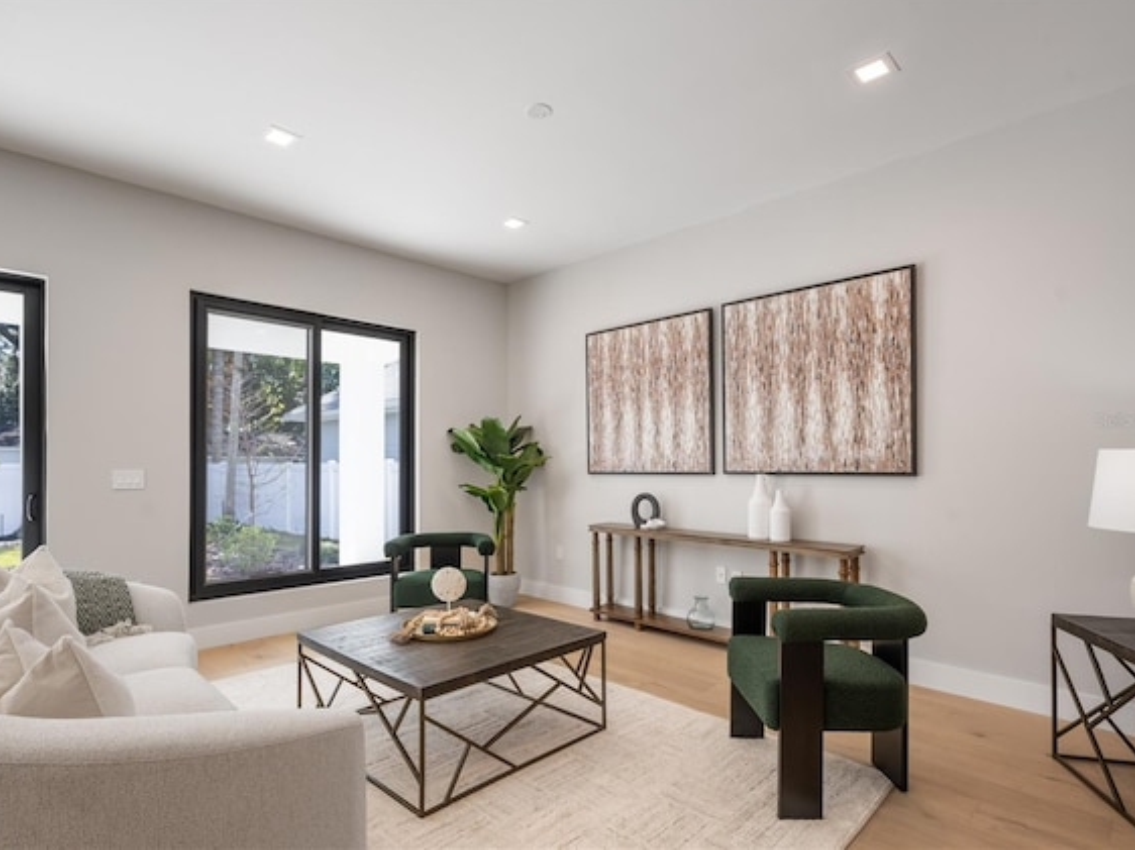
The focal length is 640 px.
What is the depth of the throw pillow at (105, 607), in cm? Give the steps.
Opposite edges: (73, 570), (89, 635)
True size ≈ 28.3 cm
Apparent size = sqrt((89 - 73)^2 + (635 - 570)^2) = 67 px
Depth = focal length * true size / apparent size = 640 * 28.3 / 67 = 270.3 cm
